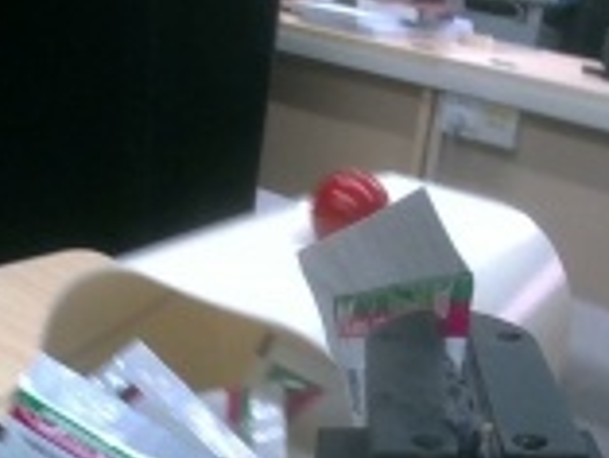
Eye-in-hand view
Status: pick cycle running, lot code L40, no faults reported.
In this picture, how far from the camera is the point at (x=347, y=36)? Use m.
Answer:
1.75
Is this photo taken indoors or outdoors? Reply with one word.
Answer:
Indoors
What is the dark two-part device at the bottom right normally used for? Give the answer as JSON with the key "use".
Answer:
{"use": "gripping and holding objects"}
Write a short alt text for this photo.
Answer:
Gripper holding a packet near a white bin
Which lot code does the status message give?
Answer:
Lot code L40
